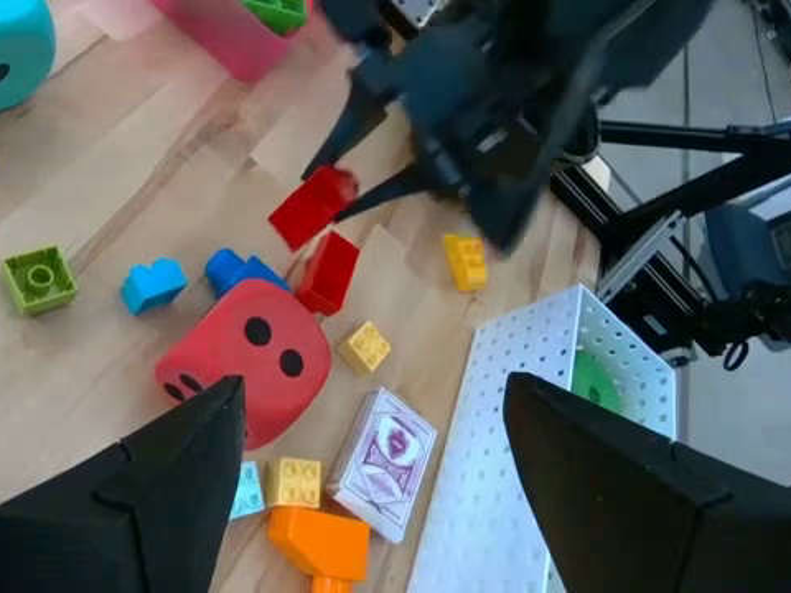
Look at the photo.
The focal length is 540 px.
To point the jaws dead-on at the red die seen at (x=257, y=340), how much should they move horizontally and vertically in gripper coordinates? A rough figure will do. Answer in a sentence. You'd move 2in left and 3in down.
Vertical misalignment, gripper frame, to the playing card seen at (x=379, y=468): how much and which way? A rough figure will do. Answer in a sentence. Shift 8in down to line up.
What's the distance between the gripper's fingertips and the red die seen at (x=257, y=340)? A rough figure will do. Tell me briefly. Roughly 8in.
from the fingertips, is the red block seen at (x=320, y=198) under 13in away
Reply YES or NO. YES
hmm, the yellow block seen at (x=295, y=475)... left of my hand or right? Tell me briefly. Confirmed: left.
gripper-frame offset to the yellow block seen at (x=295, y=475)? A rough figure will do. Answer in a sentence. Go 1in left, 7in down and 8in forward.
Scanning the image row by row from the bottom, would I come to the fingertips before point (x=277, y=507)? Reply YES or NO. NO.
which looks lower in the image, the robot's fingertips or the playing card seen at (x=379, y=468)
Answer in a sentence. In the image, the playing card seen at (x=379, y=468) appears lower than the robot's fingertips.
